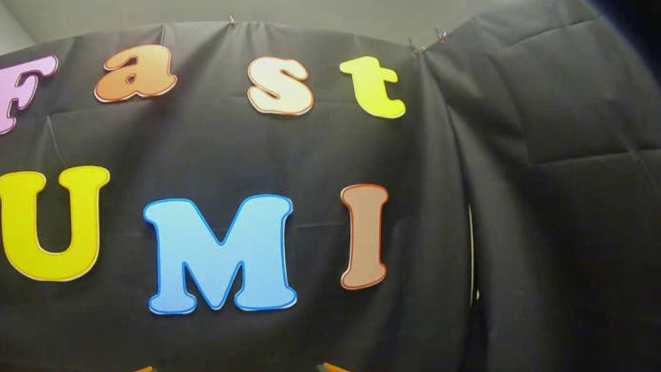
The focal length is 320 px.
Prompt: What's the camera depth reading for the point at (x=304, y=123)?
[a] 824 mm
[b] 571 mm
[c] 396 mm
[d] 1189 mm
Response: [a]

Prompt: For the log: distance between the point at (x=183, y=329) and the point at (x=439, y=195)?
[a] 821 mm
[b] 1198 mm
Response: [a]

Prompt: Measured from the camera, is the point at (x=439, y=195) farther than the point at (x=485, y=296)?
[a] Yes
[b] No
Response: [a]

Prompt: Is the distance from the camera to the point at (x=97, y=371) greater than the distance to the point at (x=208, y=42)?
[a] Yes
[b] No
Response: [b]

Prompt: Next, the distance between the point at (x=485, y=296) and the point at (x=304, y=123).
[a] 6847 mm
[b] 755 mm
[c] 3283 mm
[d] 1574 mm
Response: [b]

Prompt: how much farther is the point at (x=355, y=72) compared to the point at (x=183, y=329)
[a] 399 mm
[b] 823 mm
[c] 1697 mm
Response: [a]

